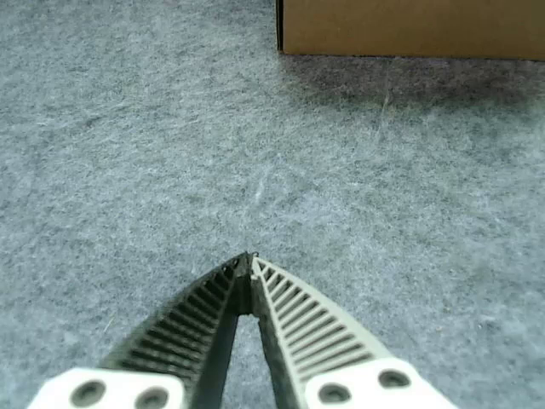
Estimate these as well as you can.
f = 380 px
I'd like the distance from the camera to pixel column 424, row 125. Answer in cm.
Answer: Approx. 18.3 centimetres.
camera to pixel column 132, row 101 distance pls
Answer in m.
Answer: Approx. 0.194 metres.
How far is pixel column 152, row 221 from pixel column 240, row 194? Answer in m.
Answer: Approx. 0.041 metres.
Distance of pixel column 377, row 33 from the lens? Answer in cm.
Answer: Approx. 18.4 centimetres.
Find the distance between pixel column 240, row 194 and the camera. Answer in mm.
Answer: Approx. 174 millimetres.
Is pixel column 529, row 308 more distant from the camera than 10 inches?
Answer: No.
